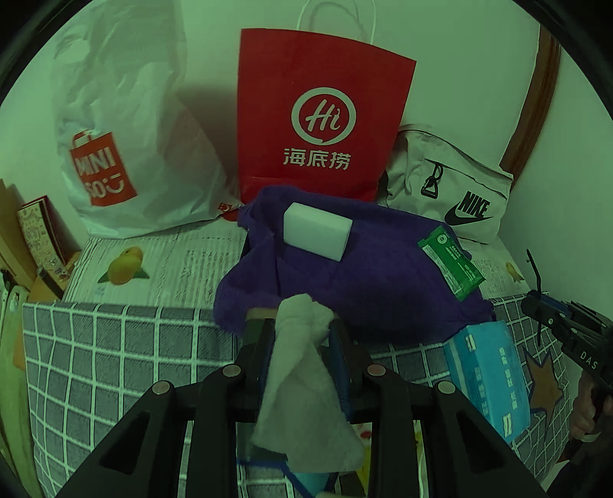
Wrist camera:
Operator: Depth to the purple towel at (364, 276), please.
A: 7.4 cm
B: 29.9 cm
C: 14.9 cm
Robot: B
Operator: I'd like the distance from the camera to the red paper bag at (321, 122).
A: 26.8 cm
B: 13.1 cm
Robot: A
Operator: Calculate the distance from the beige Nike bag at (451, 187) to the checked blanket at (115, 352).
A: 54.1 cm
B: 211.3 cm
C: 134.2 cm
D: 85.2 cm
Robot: A
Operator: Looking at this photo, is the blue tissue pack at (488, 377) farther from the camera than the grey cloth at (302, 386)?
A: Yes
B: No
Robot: A
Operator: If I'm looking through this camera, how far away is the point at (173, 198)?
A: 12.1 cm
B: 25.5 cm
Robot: B
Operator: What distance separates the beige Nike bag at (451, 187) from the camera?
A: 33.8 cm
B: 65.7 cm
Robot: A
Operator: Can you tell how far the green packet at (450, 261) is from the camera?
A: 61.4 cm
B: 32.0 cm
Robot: B
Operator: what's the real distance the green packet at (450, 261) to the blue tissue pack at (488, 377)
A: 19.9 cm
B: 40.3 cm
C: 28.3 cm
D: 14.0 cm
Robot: A
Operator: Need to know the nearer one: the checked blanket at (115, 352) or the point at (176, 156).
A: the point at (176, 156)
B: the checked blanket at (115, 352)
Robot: B
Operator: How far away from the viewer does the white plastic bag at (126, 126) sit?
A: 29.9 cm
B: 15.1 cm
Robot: B
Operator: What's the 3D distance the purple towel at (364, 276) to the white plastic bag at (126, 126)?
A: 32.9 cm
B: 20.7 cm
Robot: A
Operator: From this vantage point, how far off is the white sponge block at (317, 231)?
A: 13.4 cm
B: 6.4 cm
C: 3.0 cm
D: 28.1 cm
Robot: D
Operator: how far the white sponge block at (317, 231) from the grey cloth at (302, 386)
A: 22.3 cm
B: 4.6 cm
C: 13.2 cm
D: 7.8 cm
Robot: A
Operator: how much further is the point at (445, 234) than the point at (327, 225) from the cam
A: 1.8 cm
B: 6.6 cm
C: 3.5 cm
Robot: B
